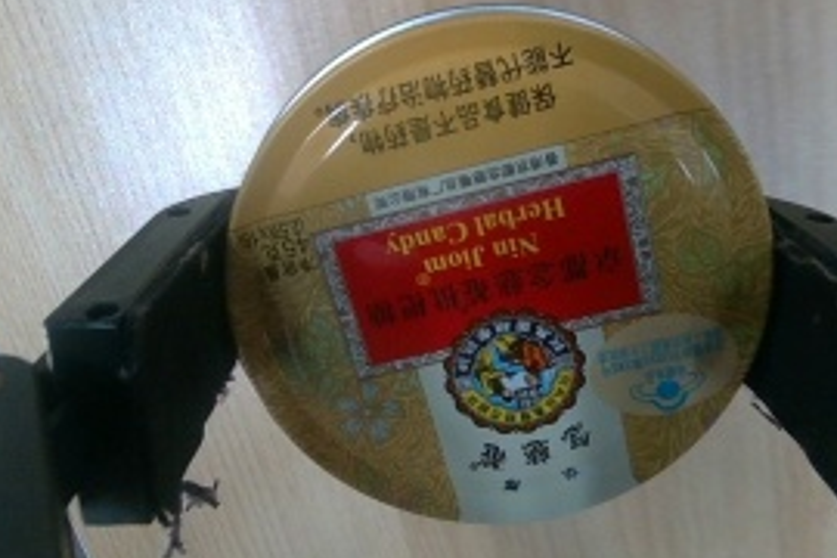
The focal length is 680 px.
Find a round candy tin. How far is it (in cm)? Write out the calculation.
Location: (497, 289)
Opposite edges: (230, 263), (770, 263)
Apparent size = 770 − 230 = 540 px
Actual size ≈ 6.7 cm
Depth = focal length × actual size ÷ apparent size = 680 × 6.7 ÷ 540 = 8.4 cm
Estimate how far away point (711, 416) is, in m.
0.09
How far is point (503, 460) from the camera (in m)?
0.09
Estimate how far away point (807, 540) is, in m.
0.17
